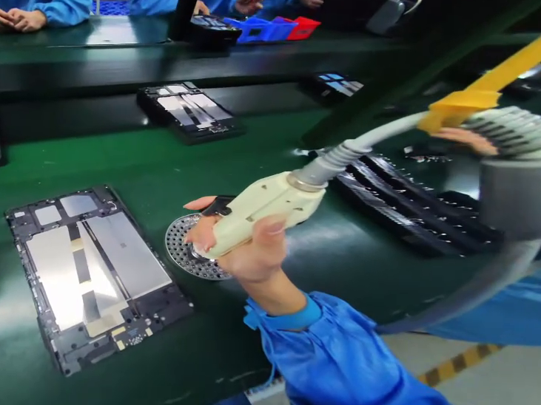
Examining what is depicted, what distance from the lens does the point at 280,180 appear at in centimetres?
17.7

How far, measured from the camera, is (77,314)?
190 millimetres

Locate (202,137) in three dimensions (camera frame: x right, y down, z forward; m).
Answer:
(-0.111, -0.172, 0.474)

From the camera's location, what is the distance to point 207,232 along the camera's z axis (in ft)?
0.77

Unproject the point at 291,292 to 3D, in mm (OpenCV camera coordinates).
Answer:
(15, 106, 262)

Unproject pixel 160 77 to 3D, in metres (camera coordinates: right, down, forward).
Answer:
(-0.329, -0.606, 0.775)

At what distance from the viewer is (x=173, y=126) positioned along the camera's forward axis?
46.9 cm

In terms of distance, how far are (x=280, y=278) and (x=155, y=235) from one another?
14.8 cm

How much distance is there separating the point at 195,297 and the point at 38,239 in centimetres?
21.6

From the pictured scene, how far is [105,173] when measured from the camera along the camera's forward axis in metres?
0.32

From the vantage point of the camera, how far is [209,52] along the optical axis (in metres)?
0.81

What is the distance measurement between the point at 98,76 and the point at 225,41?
17.76 inches

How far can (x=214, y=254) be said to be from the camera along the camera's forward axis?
0.24 meters

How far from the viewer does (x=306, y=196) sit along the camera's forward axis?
7.01 inches

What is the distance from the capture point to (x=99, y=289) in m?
0.21
